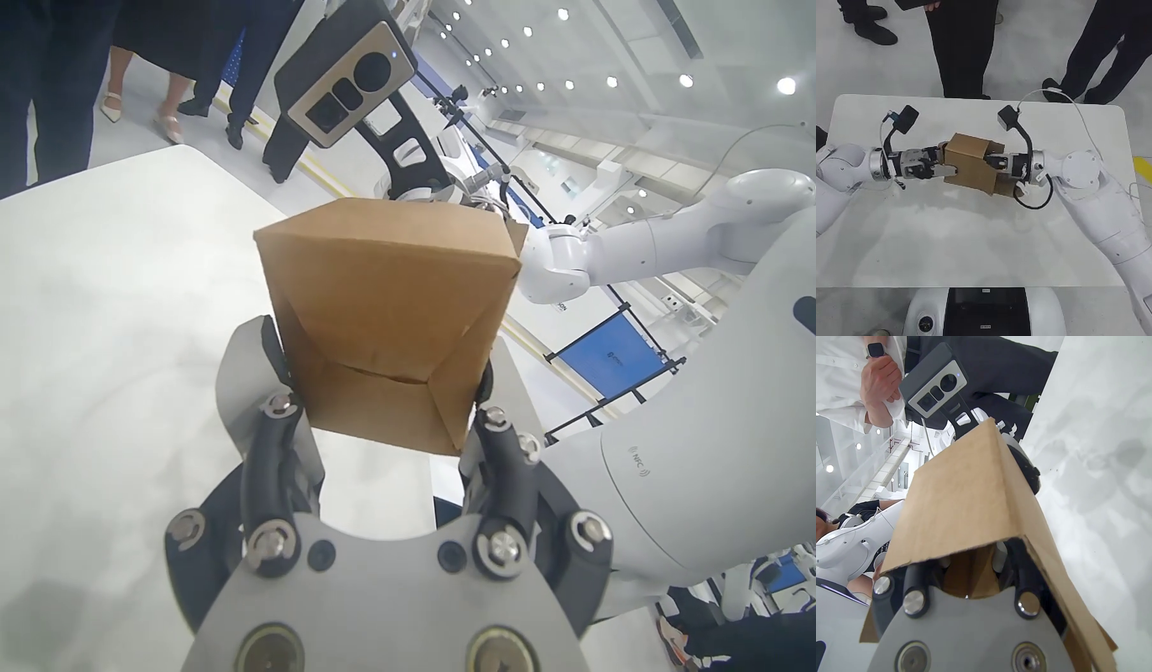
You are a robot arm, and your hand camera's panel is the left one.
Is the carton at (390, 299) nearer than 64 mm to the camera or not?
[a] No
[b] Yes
[a]
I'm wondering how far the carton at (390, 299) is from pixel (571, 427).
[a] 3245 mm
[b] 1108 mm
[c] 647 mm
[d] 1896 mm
[a]
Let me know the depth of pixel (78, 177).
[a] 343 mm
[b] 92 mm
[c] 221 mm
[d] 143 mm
[a]
